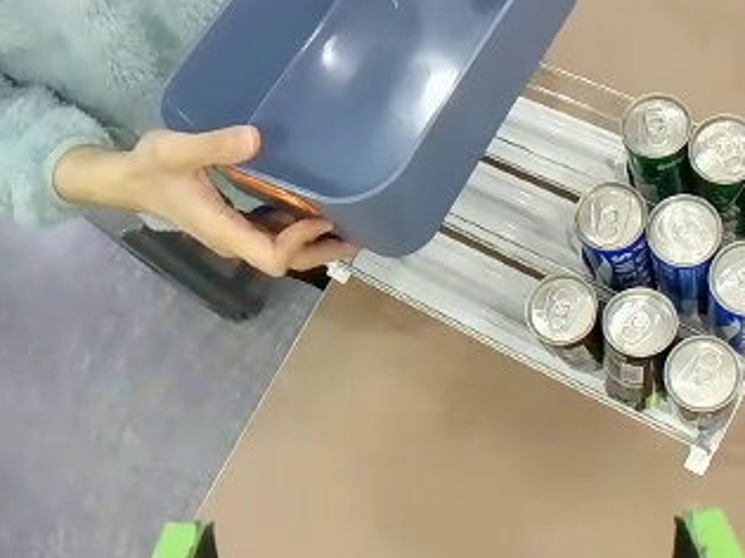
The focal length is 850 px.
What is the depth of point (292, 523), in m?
0.730
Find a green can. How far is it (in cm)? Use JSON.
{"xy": [724, 143], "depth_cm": 57.4}
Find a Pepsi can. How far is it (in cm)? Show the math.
Pixel: (611, 213)
Endpoints: (578, 239), (644, 233)
Size in the image = √((644 - 578)² + (239 - 233)²) = 66 px
True size ≈ 4.6 cm
Distance from the camera = focal length × true size / size in the image = 850 × 4.6 / 66 = 59.2 cm
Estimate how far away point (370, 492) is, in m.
0.718
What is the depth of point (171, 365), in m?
1.860
